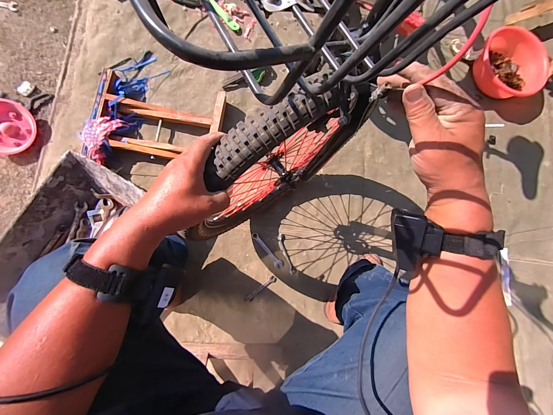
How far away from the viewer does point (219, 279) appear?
0.771 meters

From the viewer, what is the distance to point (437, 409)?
23.9 cm

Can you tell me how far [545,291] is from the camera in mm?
874

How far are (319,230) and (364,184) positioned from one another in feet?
0.753

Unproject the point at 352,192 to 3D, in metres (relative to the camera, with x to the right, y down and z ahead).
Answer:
(0.265, -0.051, 0.839)

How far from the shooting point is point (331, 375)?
1.221ft

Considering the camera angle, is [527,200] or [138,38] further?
[527,200]

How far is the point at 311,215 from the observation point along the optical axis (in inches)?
32.22

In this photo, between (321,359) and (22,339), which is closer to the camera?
(22,339)

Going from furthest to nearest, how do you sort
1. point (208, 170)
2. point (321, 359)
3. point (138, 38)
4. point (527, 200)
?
point (527, 200), point (138, 38), point (321, 359), point (208, 170)

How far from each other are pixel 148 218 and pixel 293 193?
575mm

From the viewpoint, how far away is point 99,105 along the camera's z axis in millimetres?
712

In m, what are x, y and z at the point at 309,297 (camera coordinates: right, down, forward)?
(0.105, 0.290, 0.782)

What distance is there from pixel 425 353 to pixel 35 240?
0.921m

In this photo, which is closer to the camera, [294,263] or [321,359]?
[321,359]

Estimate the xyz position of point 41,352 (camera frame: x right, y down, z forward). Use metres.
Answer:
(-0.207, 0.128, 0.213)

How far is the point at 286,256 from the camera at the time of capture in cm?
79.2

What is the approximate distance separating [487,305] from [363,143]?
0.707m

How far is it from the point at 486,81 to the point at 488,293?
989 mm

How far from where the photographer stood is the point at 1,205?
73.6cm

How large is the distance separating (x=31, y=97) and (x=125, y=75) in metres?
0.289

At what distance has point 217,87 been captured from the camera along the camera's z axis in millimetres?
823

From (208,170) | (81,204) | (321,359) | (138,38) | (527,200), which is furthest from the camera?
(527,200)
